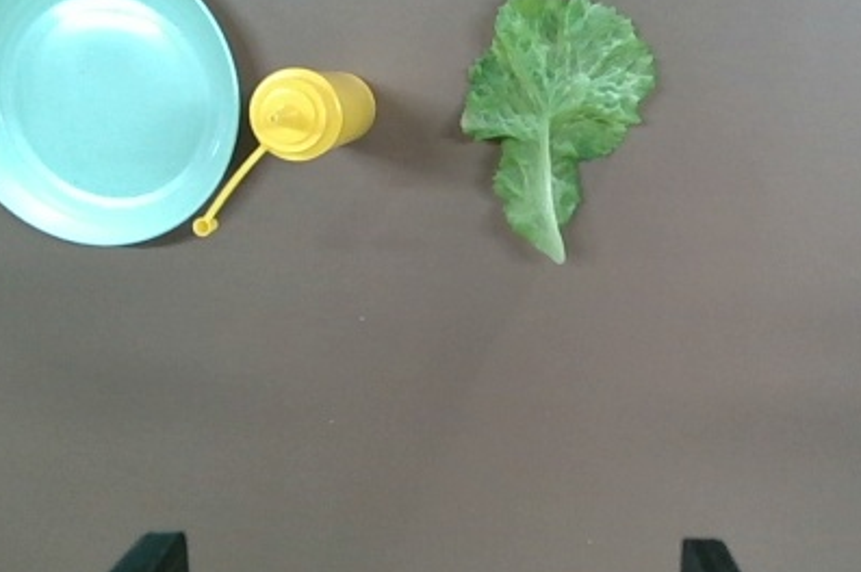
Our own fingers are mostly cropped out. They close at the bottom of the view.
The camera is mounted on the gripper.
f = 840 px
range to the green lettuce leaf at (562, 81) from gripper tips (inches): 17
